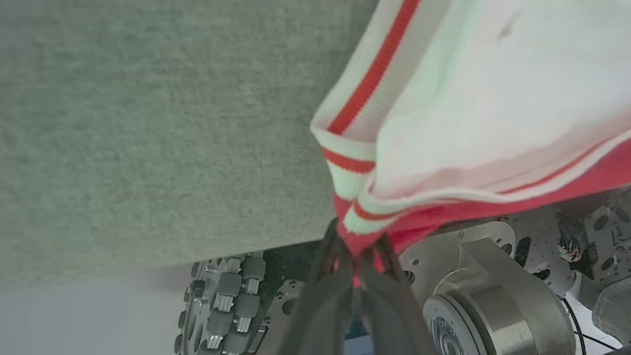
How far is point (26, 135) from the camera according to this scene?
87 millimetres

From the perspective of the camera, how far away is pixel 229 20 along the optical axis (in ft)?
0.246

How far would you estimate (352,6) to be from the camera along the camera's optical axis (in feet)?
0.244

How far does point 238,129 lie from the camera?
9.2 centimetres

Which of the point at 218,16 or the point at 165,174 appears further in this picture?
the point at 165,174

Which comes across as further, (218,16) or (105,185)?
(105,185)

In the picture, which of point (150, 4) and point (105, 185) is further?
point (105, 185)

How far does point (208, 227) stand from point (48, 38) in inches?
2.37

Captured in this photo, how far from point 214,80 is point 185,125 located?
14 millimetres

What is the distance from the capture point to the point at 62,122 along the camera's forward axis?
0.283 feet

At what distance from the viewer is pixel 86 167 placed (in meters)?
0.094

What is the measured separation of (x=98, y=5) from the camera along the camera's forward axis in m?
0.072

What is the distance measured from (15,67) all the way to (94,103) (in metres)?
0.015

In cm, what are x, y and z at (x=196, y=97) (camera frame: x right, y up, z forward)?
(-2.7, 1.9, 8.5)

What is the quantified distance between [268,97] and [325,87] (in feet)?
0.045

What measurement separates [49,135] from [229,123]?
0.131 feet

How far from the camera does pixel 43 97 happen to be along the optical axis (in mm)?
82

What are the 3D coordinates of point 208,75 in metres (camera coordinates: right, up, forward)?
(-0.024, 0.023, 0.082)

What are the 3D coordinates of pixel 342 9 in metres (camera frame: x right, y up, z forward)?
(0.006, 0.036, 0.075)

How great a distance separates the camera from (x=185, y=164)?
0.097 meters

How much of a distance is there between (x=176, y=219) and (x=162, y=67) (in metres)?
0.046
